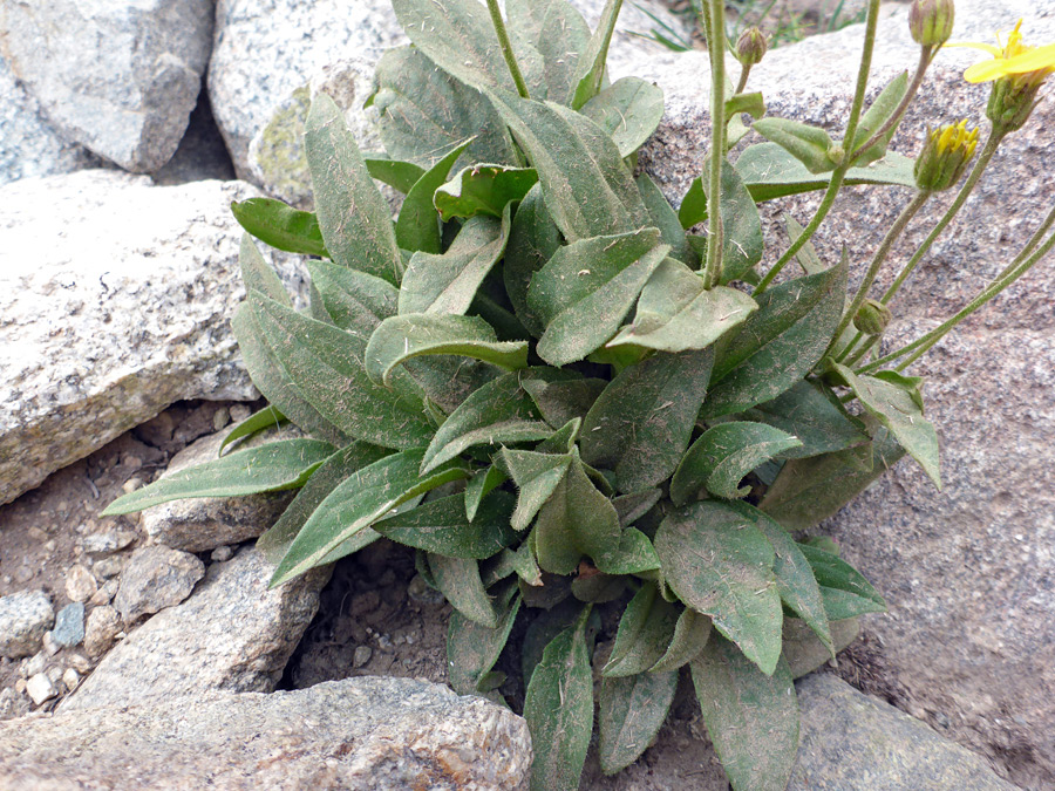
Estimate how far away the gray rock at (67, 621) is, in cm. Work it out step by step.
Endpoints: (69, 603), (68, 647)
Actual span ≈ 1.9 cm
Span in pixels = sqrt((69 - 68)^2 + (647 - 603)^2) = 44 px
Focal length ≈ 850 px
Distance = focal length * actual span / span in pixels = 850 * 1.9 / 44 = 36.7 cm
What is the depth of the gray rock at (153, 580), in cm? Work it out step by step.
Endpoints: (113, 602), (204, 564)
Actual span ≈ 4.2 cm
Span in pixels = sqrt((204 - 113)^2 + (602 - 564)^2) = 99 px
Distance = focal length * actual span / span in pixels = 850 * 4.2 / 99 = 36.1 cm
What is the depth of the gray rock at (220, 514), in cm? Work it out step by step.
Endpoints: (141, 530), (295, 492)
Actual span ≈ 6.9 cm
Span in pixels = sqrt((295 - 141)^2 + (530 - 492)^2) = 159 px
Distance = focal length * actual span / span in pixels = 850 * 6.9 / 159 = 36.9 cm
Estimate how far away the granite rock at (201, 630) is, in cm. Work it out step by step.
Endpoints: (57, 712), (331, 567)
Actual span ≈ 12.5 cm
Span in pixels = sqrt((331 - 57)^2 + (712 - 567)^2) = 310 px
Distance = focal length * actual span / span in pixels = 850 * 12.5 / 310 = 34.3 cm
